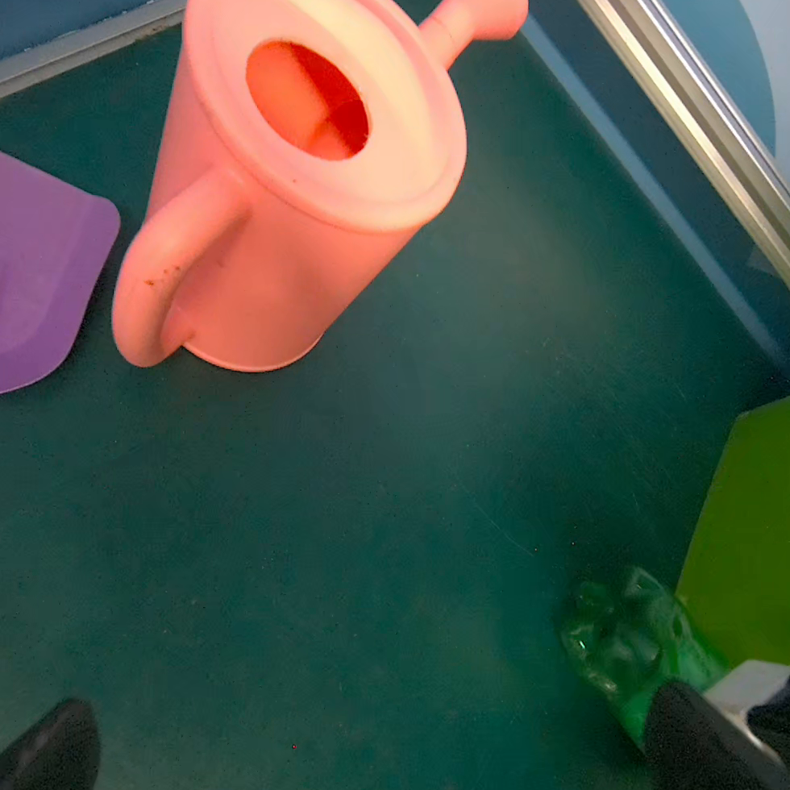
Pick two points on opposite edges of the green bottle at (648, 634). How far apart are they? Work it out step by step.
True size ≈ 6.0 cm
Opposite edges: (590, 683), (683, 606)
Size in the image = √((683 − 590)² + (683 − 606)²) = 121 px
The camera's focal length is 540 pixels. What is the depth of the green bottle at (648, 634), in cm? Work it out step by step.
Distance = focal length × true size ÷ size in the image = 540 × 6.0 ÷ 121 = 26.8 cm
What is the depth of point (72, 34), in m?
0.27
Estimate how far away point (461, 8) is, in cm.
22.4
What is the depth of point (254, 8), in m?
0.16
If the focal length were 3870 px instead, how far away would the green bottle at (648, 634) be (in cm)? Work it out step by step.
Distance = focal length × true size ÷ size in the image = 3870 × 6.0 ÷ 121 = 191.9 cm
